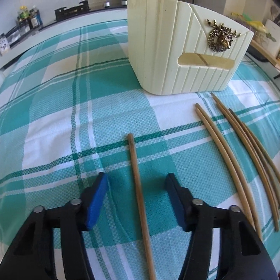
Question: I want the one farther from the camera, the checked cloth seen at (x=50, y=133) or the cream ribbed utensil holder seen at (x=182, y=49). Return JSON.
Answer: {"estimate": "checked cloth"}

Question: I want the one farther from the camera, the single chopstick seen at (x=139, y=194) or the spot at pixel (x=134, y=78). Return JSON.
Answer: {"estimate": "spot at pixel (x=134, y=78)"}

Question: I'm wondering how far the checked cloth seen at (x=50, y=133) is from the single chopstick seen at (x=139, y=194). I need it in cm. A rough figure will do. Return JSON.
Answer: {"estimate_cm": 12}

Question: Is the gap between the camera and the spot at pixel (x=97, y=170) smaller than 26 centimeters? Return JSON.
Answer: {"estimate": true}

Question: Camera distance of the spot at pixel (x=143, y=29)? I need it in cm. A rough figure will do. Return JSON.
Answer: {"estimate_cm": 10}

